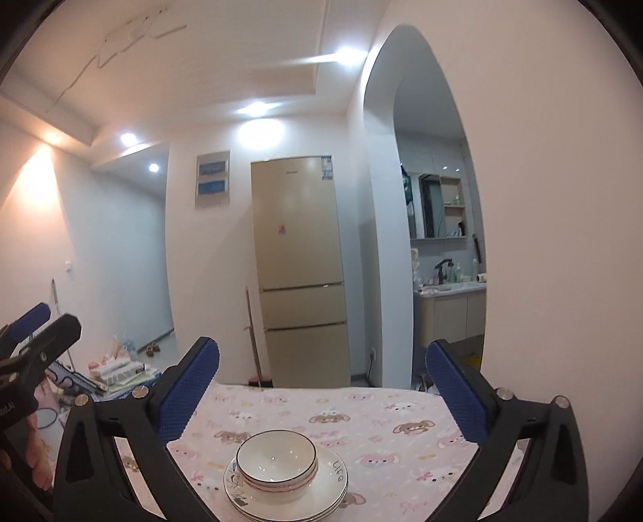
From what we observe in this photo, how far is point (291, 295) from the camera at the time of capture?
1464mm

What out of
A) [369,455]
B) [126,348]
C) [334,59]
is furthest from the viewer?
[126,348]

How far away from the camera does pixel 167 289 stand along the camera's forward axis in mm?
3709

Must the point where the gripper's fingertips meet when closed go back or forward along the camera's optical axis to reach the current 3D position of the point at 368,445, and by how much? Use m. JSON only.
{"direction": "forward", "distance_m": 0.271}

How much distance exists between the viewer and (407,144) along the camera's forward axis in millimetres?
2053

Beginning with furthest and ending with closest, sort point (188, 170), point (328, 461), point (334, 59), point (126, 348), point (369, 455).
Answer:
point (126, 348) → point (188, 170) → point (334, 59) → point (369, 455) → point (328, 461)

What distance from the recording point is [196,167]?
1.875 metres

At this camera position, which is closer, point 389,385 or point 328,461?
point 328,461

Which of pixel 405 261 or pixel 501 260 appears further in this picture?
pixel 405 261

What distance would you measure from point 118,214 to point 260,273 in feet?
8.679

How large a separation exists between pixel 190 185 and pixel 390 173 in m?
1.654

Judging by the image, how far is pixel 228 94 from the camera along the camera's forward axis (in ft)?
5.050

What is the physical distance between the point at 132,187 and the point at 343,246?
317.6 centimetres

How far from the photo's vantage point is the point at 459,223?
2.072 metres

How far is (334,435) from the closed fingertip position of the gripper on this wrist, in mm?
455

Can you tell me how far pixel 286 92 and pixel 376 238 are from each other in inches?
55.04

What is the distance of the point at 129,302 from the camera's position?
2.616 metres

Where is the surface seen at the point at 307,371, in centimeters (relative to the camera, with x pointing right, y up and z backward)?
(-8.4, -65.2, -147.5)

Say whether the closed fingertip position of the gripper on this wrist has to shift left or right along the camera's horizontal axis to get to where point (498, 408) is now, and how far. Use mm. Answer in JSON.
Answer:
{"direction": "right", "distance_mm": 54}

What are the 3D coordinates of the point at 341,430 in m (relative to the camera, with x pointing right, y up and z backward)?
(0.048, -0.360, -0.464)

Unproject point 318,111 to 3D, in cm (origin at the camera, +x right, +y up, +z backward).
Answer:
(-2.1, 143.4, -192.2)

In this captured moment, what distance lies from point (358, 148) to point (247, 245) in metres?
1.168

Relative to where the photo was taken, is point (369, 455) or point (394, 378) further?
point (394, 378)

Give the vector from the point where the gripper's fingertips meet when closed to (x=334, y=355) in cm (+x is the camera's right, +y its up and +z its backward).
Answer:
(8.8, -51.0, -135.8)

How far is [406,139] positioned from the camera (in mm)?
2052

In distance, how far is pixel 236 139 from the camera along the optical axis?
75.00 inches

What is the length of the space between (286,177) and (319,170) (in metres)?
0.211
